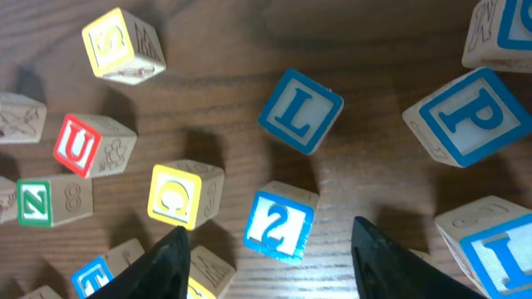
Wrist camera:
To set a sponge in the opposite half of the image from the cube located at (122, 46), should the robot put it in the left or right half?
Answer:
Right
Would the cube located at (122, 46) survive a crop that discards everything to the left of the gripper?
Answer:
No
